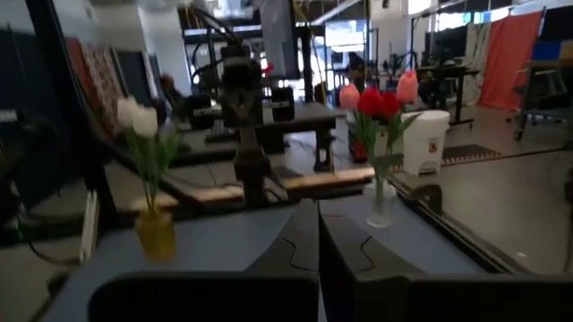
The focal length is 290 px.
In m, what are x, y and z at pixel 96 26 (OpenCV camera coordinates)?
(-3.171, -2.241, 4.738)

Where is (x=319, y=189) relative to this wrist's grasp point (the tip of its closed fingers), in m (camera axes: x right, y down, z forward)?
(0.075, 0.057, 0.713)

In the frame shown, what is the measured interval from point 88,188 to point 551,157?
4.070 m

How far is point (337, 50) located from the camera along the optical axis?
528.7 cm

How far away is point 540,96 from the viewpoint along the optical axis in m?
3.780

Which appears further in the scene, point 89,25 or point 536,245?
point 89,25

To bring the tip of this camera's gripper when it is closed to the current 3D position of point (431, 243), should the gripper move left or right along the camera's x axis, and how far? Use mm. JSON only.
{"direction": "right", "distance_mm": 263}

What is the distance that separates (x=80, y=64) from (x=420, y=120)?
4240 millimetres

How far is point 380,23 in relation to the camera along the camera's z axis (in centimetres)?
524.9

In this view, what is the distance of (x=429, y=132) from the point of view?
2.807 m

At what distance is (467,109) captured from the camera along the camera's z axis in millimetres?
5238

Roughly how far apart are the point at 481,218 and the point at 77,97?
97.95 inches

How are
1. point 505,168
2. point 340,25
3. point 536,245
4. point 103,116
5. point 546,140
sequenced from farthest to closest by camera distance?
point 340,25
point 103,116
point 546,140
point 505,168
point 536,245

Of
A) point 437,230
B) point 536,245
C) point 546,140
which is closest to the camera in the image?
point 437,230

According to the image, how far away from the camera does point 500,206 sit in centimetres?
228.1

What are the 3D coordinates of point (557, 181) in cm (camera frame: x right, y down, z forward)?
(239.9, 16.7, 257.3)

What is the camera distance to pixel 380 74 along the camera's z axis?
17.879ft

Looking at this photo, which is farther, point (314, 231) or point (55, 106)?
point (55, 106)

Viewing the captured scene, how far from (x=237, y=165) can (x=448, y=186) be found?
254.1cm

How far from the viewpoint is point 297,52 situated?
1.038 metres

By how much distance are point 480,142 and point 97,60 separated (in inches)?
216.49

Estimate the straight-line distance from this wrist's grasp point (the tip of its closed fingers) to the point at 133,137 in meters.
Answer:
0.444

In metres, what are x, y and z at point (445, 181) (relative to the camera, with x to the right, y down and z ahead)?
(1.506, 0.180, 2.784)

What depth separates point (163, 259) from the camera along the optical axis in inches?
22.83

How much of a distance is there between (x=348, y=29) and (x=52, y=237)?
5.497 metres

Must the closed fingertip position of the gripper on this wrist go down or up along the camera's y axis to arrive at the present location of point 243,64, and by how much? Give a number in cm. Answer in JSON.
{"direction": "up", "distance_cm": 19.0}

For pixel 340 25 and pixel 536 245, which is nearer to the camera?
pixel 536 245
